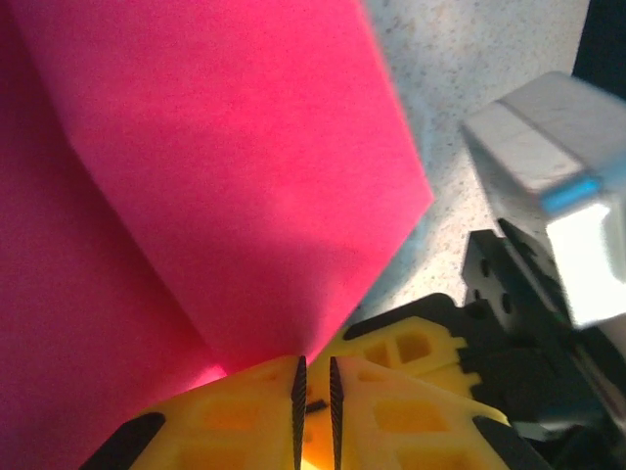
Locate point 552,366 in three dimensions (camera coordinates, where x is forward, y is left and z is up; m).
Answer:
(0.098, -0.062, -0.034)

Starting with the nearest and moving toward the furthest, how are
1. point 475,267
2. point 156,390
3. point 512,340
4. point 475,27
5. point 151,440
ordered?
point 151,440, point 156,390, point 512,340, point 475,267, point 475,27

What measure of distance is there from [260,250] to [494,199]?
0.061 meters

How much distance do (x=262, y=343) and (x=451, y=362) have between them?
54mm

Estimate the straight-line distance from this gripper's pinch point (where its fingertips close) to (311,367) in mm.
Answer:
35

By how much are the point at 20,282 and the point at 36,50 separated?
35 millimetres

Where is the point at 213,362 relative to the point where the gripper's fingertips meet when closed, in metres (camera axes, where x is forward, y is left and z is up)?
(-0.001, 0.025, 0.003)

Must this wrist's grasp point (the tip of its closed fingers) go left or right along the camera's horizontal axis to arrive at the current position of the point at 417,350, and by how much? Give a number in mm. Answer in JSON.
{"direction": "right", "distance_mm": 31}

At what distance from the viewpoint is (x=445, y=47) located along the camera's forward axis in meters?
0.159

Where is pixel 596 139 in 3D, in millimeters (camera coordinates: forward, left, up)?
(64, -48, 16)

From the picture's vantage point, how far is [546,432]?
89 millimetres

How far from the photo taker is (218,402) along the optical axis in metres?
0.069

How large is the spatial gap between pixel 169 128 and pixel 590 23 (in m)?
0.621

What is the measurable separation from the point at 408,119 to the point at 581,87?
0.077 metres

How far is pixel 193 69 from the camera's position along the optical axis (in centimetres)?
7.1

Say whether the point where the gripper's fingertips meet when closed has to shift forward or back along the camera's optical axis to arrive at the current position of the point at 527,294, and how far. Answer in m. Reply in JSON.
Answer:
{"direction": "forward", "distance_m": 0.022}

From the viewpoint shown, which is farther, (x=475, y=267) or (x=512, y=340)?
(x=475, y=267)

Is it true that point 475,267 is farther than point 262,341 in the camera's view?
Yes

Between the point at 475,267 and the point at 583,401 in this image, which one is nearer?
the point at 583,401

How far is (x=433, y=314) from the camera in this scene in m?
0.121

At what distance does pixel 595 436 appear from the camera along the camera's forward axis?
92 millimetres

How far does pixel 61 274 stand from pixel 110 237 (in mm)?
10

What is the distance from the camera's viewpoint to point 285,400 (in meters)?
0.067

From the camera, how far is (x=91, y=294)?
0.225 feet

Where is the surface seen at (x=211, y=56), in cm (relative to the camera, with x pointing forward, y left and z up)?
(7.2, 1.9, 3.4)

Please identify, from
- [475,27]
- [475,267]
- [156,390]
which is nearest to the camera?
[156,390]

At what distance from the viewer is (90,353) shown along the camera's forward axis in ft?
0.232
